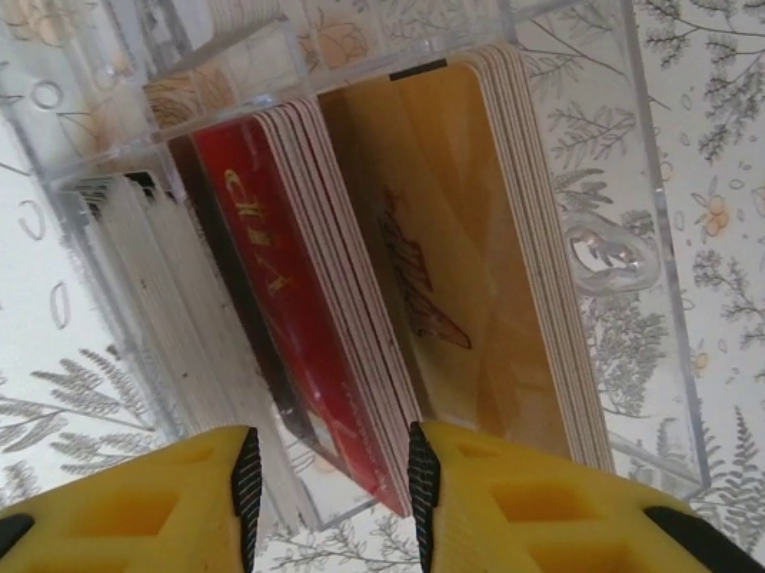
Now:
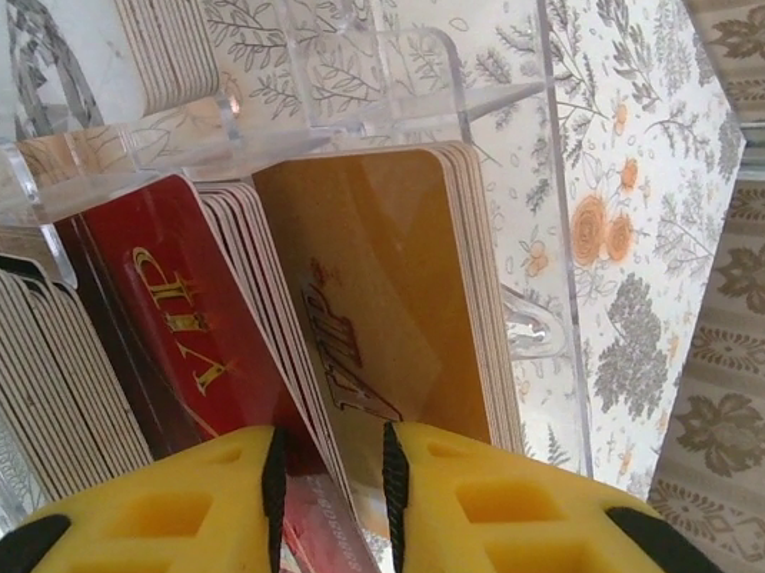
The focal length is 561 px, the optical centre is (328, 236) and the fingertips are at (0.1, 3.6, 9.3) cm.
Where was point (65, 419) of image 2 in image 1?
[172, 306]
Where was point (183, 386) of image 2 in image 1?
[258, 290]
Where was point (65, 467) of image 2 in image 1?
[175, 349]
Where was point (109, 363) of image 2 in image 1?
[212, 262]
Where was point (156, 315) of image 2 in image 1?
[241, 227]
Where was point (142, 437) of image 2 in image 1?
[242, 327]
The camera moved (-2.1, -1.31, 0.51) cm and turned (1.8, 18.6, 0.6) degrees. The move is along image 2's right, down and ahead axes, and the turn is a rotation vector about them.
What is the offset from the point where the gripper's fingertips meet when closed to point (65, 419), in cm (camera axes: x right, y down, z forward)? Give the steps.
Same point in image 1: (172, 306)
Lens distortion: small
Without the rotation = (172, 306) rotated by (-1.8, -18.6, -0.6) degrees = (-53, 340)
Disparity in x = -53 - 65 = -118 px
Pixels from centre = -53 - 328 = -381 px
Depth = (focal length · move right - pixels from centre · move ahead) / disparity = (561 · (-2.1) - (-381) · 0.51) / (-118) = (-1178.1 - (-194.31)) / (-118) = -983.79 / (-118) = 8.3 cm
Right of the camera = (x - centre x) · depth / focal length = (65 - 328) · 8.3 / 561 = -3.9 cm
Down from the camera = (y - centre y) · depth / focal length = (419 - 236) · 8.3 / 561 = 2.7 cm
From the fingertips = (right, down, depth) - fingertips = (-3.9, 2.7, 8.3) - (0.1, 3.6, 9.3) = (-4.0, -0.9, -1.0) cm
Between the fingers? maybe
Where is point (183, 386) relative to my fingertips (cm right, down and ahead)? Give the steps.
Same point in image 1: (258, 290)
Lens distortion: small
Without the rotation = (258, 290) rotated by (-1.8, -18.6, -0.6) degrees = (58, 316)
Disparity in x = 58 - 183 = -125 px
Pixels from centre = 58 - 328 = -270 px
Depth = (focal length · move right - pixels from centre · move ahead) / disparity = (561 · (-2.1) - (-270) · 0.51) / (-125) = (-1178.1 - (-137.7)) / (-125) = -1040.4 / (-125) = 8.3 cm
Right of the camera = (x - centre x) · depth / focal length = (183 - 328) · 8.3 / 561 = -2.1 cm
Down from the camera = (y - centre y) · depth / focal length = (386 - 236) · 8.3 / 561 = 2.2 cm
From the fingertips = (right, down, depth) - fingertips = (-2.1, 2.2, 8.3) - (0.1, 3.6, 9.3) = (-2.2, -1.4, -1.0) cm
Between the fingers? maybe
